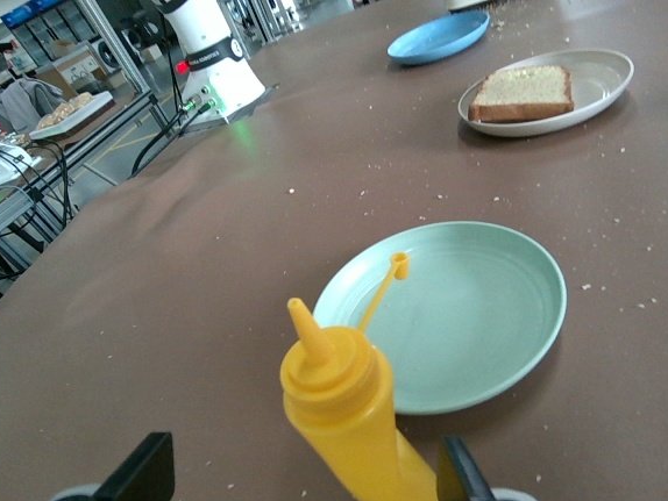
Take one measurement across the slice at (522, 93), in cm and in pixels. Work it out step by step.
Real span ≈ 10.9 cm
Edges: (474, 99), (570, 89)
Span in the image = sqrt((570 - 474)^2 + (99 - 89)^2) = 97 px
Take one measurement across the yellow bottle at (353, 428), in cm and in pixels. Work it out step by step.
Real span ≈ 3.7 cm
Edges: (320, 456), (392, 398)
Span in the image = sqrt((392 - 320)^2 + (456 - 398)^2) = 92 px
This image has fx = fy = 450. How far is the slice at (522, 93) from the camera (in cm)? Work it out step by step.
Depth = focal length * real span / span in the image = 450 * 10.9 / 97 = 50.6 cm
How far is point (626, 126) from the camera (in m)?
0.474
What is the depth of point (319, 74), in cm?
105.4
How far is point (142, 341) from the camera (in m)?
0.506
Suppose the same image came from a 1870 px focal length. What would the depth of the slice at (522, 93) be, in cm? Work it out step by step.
Depth = focal length * real span / span in the image = 1870 * 10.9 / 97 = 210.1 cm
